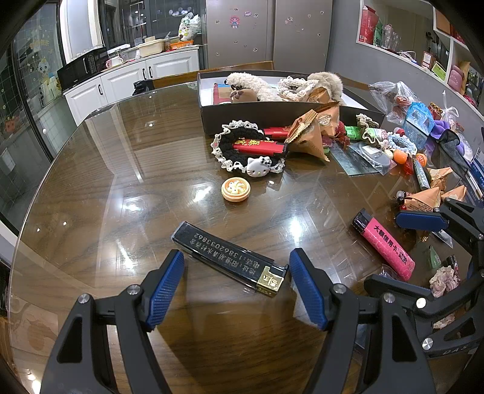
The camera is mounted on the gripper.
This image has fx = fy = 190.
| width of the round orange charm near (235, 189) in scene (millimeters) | 25 |
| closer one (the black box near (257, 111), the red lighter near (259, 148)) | red lighter |
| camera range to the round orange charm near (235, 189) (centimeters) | 15.6 |
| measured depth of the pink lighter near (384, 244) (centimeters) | 11.6 |
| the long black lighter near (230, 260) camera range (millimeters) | 112 |
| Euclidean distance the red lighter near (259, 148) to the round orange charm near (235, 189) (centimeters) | 5.0 |
